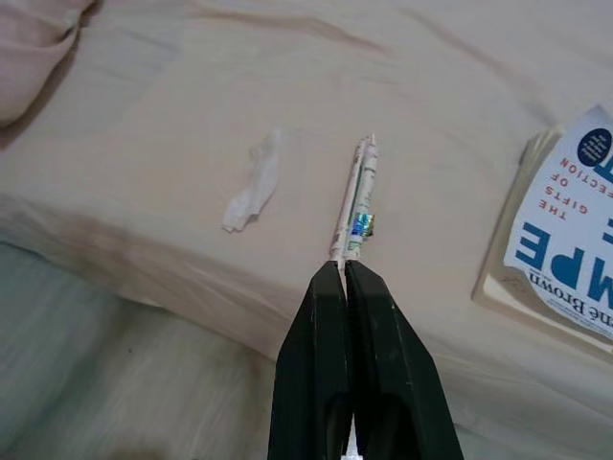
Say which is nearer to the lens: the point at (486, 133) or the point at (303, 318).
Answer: The point at (303, 318).
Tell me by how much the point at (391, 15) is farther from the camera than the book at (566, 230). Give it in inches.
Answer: 4.2 in.
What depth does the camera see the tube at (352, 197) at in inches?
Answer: 11.0 in.
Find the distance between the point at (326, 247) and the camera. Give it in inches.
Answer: 11.9 in.
